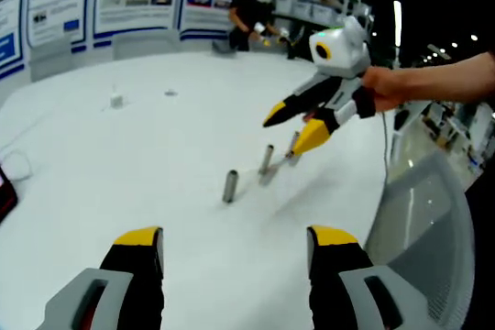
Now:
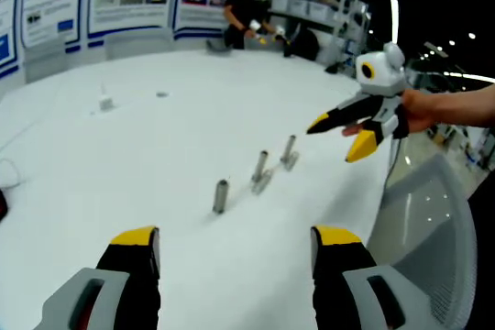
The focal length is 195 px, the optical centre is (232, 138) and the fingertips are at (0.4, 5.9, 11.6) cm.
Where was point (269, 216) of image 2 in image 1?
[275, 207]
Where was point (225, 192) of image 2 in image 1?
[234, 181]
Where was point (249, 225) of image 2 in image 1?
[257, 215]
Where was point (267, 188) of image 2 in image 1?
[273, 181]
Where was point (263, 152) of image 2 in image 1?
[269, 146]
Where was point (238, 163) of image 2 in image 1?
[244, 156]
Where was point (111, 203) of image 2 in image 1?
[121, 197]
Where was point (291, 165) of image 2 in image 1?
[295, 160]
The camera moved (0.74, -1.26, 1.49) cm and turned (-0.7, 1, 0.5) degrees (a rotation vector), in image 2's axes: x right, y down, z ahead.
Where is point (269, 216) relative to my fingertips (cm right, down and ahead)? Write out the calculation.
Same point in image 1: (275, 207)
Lens distortion: too large to triangulate
Estimated depth ≈ 25.8 cm
Right of the camera ≈ 5.3 cm
Down from the camera ≈ 11.2 cm
From the fingertips = (right, down, depth) - fingertips = (5.3, 11.2, 25.8) - (0.4, 5.9, 11.6) = (4.9, 5.3, 14.2) cm
If I closed now, would that point be between the fingertips? no
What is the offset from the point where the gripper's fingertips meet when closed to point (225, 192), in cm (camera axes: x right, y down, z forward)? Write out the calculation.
Same point in image 1: (234, 181)
Lens distortion: small
Without the rotation = (234, 181) rotated by (0.7, -1, -0.5) degrees = (231, 179)
Shift in y = 179 - 192 = -13 px
Pixels from centre = 179 - 138 = 41 px
Depth = (focal length × move down - pixels from centre × move ahead) / shift = (195 × (-1.26) - 41 × 1.49) / (-13) = (-245.7 - 61.09) / (-13) = -306.79 / (-13) = 23.6 cm
Right of the camera ≈ -0.9 cm
Down from the camera ≈ 6.7 cm
From the fingertips = (right, down, depth) - fingertips = (-0.9, 6.7, 23.6) - (0.4, 5.9, 11.6) = (-1.3, 0.8, 12.0) cm
If I closed now, would that point be between the fingertips? no
